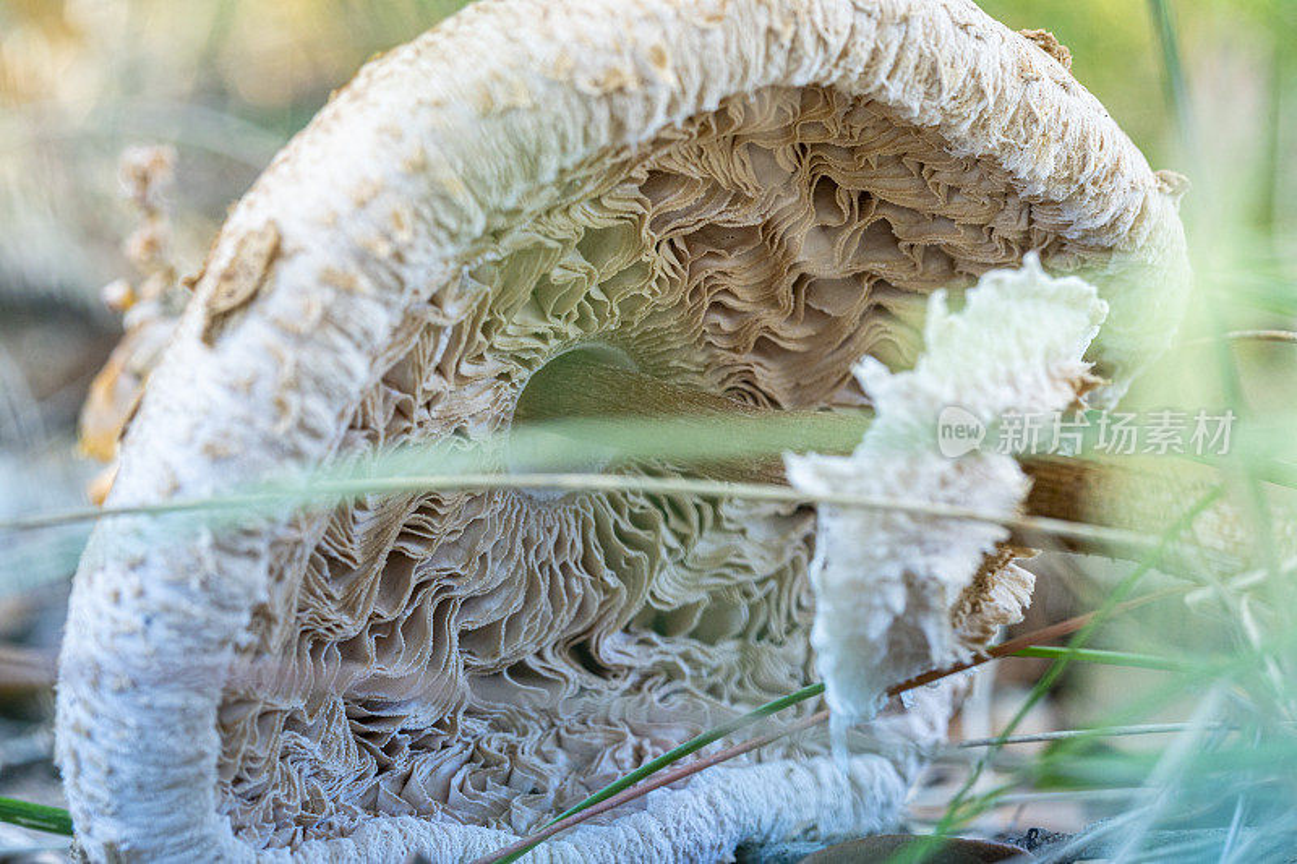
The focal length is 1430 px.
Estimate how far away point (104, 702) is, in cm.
9.8
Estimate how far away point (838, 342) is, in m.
0.139
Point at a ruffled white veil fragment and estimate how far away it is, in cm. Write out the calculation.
Position in the image: (907, 462)
Edge pixels: (835, 728), (1040, 265)
Apparent span = √((1040 − 835)² + (728 − 265)²) = 506 px
Actual span ≈ 3.4 cm
Depth = focal length × actual span / apparent span = 1430 × 3.4 / 506 = 9.6 cm
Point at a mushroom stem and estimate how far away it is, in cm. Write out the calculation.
Position in the image: (845, 430)
Edge pixels: (527, 384), (1241, 553)
Apparent span = √((1241 − 527)² + (553 − 384)²) = 734 px
Actual span ≈ 6.7 cm
Depth = focal length × actual span / apparent span = 1430 × 6.7 / 734 = 13.1 cm
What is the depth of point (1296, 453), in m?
0.114
